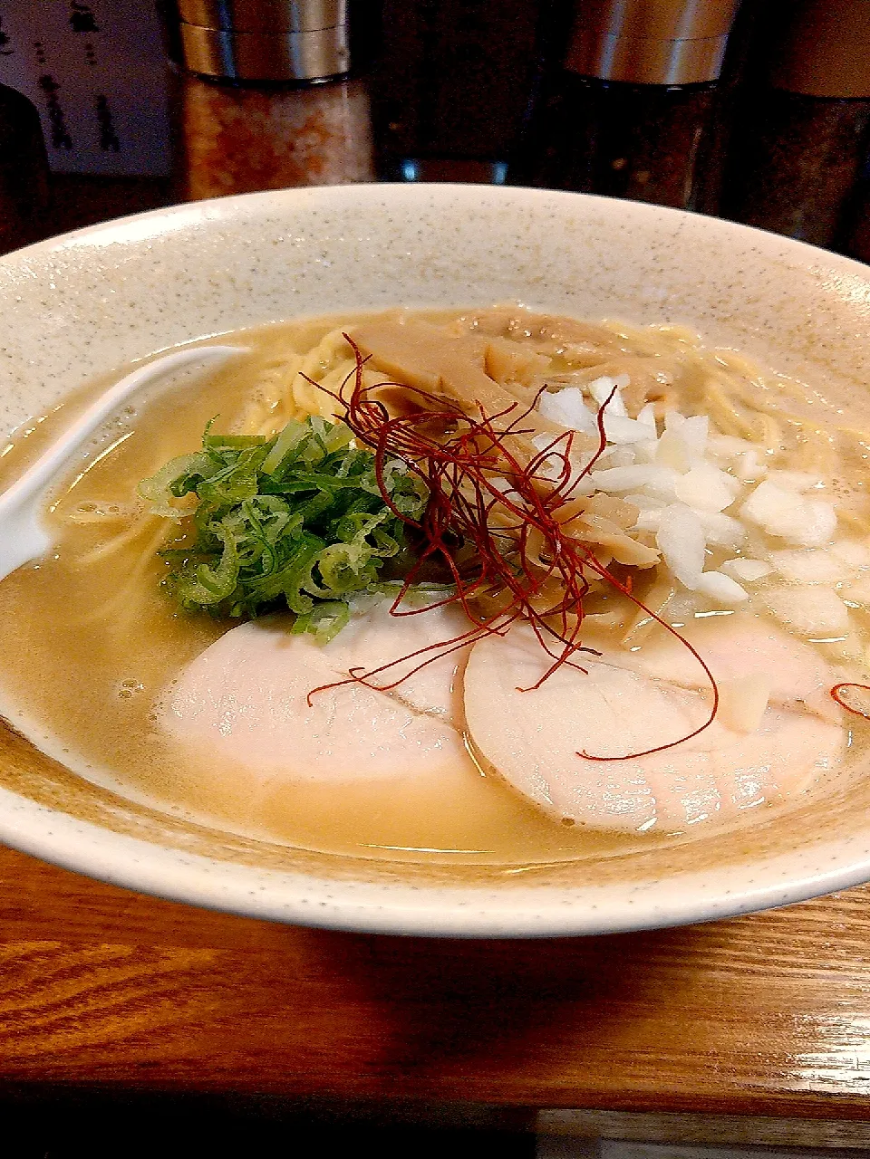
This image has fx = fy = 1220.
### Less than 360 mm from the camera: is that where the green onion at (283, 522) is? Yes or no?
yes

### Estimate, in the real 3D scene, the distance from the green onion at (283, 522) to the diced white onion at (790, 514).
98 mm

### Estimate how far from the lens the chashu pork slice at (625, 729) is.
197 mm

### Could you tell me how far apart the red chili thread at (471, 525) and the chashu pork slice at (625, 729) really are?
46 mm

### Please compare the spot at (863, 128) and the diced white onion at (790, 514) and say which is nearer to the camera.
the diced white onion at (790, 514)

